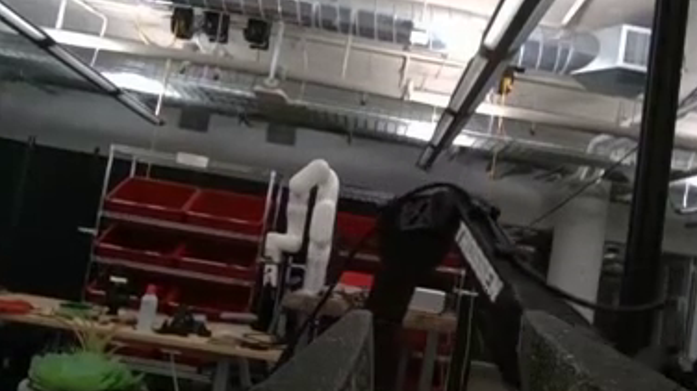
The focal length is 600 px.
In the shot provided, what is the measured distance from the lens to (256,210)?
12.189ft

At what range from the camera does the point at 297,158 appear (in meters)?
4.929

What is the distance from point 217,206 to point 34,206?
1.044 meters

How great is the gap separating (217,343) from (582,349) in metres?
2.869

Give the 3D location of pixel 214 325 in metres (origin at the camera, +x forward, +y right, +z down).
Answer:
(3.304, -0.727, 0.710)

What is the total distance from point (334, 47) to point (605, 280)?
2.776 meters

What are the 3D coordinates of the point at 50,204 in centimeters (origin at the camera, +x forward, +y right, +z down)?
(366.1, -173.0, 6.1)

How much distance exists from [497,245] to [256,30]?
12.945 feet

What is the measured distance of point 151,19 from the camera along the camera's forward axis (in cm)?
436.2

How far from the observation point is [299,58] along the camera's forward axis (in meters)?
4.441

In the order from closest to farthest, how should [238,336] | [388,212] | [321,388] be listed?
[321,388], [388,212], [238,336]

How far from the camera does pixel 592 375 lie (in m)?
0.073

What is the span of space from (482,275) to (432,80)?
157.90 inches

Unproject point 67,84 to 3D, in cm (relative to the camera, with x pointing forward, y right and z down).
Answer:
(501.8, -221.0, -87.1)

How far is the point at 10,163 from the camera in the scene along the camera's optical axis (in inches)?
146.15

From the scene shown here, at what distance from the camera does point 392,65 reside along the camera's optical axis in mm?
4402

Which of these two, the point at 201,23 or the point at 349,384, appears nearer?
the point at 349,384

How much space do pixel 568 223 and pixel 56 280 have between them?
370.0 cm

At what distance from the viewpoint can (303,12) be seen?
3.610 metres

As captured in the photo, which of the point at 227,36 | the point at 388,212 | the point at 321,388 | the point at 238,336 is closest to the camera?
the point at 321,388

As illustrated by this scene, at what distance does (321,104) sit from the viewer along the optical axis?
4670 millimetres

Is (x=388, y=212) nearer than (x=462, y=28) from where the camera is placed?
Yes

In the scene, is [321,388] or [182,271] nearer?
[321,388]
